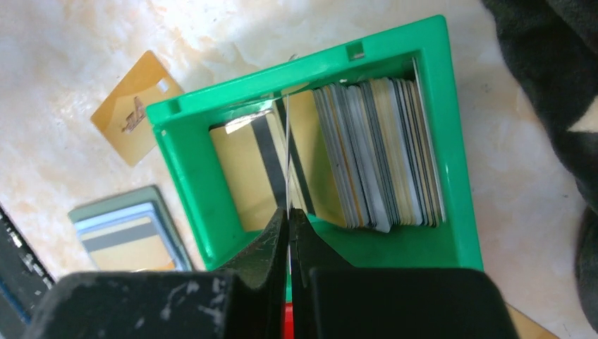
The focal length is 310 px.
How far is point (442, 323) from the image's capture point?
0.101ft

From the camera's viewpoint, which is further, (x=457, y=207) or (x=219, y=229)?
(x=219, y=229)

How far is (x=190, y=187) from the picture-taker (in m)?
0.196

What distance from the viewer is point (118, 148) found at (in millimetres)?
257

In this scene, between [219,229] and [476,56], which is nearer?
[476,56]

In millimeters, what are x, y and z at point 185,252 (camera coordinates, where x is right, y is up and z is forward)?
(-102, -73, 274)

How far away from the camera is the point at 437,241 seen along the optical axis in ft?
0.575

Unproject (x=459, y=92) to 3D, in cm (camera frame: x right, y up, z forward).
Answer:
(10.0, 5.0, 19.0)

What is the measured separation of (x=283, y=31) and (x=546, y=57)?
0.484 feet

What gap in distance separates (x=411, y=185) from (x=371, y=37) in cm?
9.2

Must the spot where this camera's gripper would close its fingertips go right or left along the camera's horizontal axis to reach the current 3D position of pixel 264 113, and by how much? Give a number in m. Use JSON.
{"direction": "left", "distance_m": 0.020}

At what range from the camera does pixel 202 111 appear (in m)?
0.149

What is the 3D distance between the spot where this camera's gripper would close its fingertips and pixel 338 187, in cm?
5.4

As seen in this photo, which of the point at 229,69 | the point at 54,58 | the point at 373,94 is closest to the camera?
the point at 373,94

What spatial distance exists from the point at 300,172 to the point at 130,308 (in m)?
0.182

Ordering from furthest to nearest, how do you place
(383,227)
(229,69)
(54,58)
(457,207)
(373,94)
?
(54,58)
(229,69)
(383,227)
(373,94)
(457,207)

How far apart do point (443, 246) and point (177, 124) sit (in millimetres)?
173

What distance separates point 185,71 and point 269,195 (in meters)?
0.111

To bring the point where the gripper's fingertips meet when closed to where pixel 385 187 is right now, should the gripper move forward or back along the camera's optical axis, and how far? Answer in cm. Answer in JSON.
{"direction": "forward", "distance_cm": 3.4}

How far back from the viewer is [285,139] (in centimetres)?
20.9

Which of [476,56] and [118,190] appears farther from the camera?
[118,190]

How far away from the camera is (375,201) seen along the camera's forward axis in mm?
187

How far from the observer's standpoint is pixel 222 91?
0.140 meters

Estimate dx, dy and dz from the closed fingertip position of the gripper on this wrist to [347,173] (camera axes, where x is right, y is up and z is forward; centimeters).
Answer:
(3.3, 1.9, 3.9)

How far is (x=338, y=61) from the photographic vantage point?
125mm

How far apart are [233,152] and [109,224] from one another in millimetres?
141

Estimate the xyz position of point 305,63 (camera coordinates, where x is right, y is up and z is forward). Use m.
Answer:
(0.003, 0.045, 0.128)
